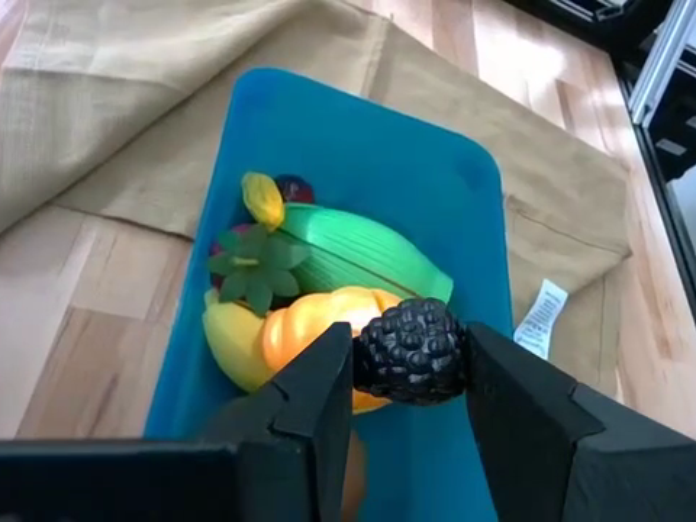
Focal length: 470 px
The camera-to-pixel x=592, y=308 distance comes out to 11.9 inches.
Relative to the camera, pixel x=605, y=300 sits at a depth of 12.3 inches.
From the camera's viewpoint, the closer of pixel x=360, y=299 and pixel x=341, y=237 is pixel x=360, y=299.
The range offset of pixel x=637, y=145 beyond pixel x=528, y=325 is 6.3 inches.
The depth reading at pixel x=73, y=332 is 7.6 inches.
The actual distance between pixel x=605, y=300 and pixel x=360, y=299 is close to 8.8 inches.
